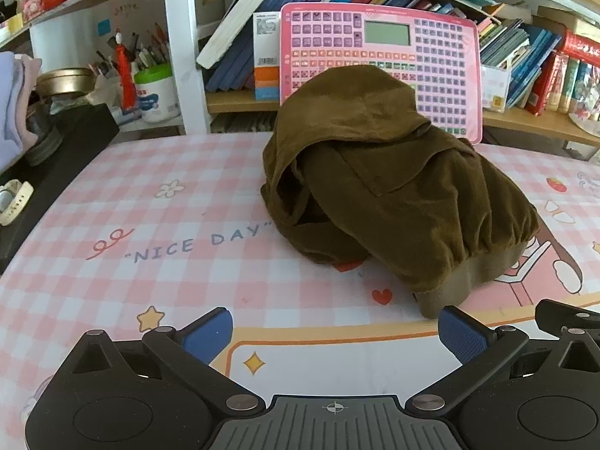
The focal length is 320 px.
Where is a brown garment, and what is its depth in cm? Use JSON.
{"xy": [362, 178], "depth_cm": 23.1}
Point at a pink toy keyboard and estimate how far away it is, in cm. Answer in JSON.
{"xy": [431, 51], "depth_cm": 40.6}
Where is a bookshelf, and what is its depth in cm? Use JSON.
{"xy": [551, 124], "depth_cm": 49.2}
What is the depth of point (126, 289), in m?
0.233
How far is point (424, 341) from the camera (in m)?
0.215
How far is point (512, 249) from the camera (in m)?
0.234
